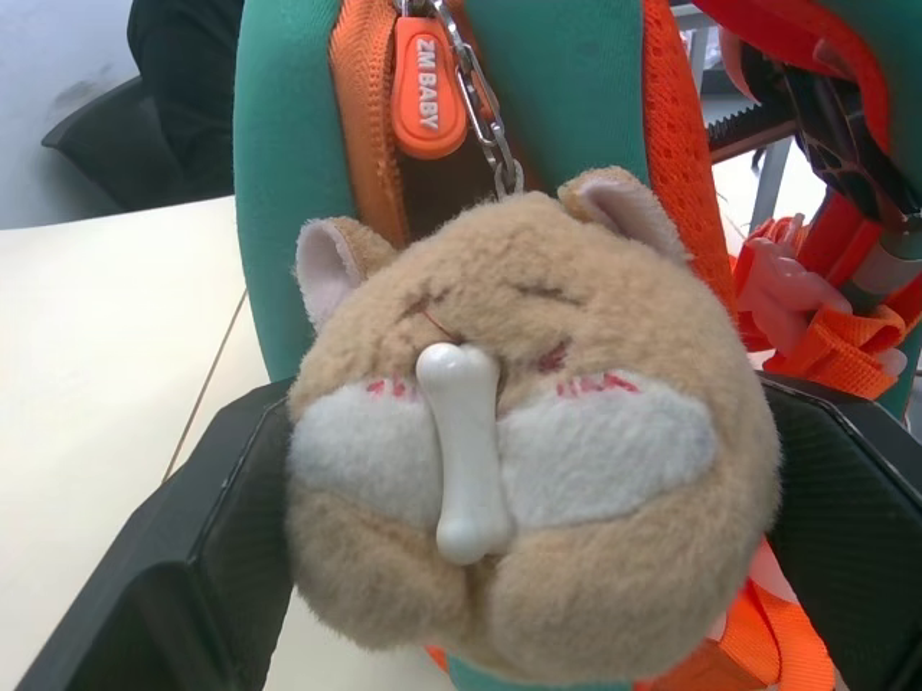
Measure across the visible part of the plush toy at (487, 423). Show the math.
True size ≈ 6.2 cm
Edge pixels: (289, 419), (775, 430)
Size in the image = sqrt((775 - 289)^2 + (430 - 419)^2) = 486 px
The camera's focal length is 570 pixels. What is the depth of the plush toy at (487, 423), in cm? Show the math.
Depth = focal length * true size / size in the image = 570 * 6.2 / 486 = 7.3 cm
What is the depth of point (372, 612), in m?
0.07
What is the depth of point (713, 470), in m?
0.06
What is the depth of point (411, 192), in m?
0.10
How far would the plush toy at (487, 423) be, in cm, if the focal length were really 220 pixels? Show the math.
Depth = focal length * true size / size in the image = 220 * 6.2 / 486 = 2.8 cm
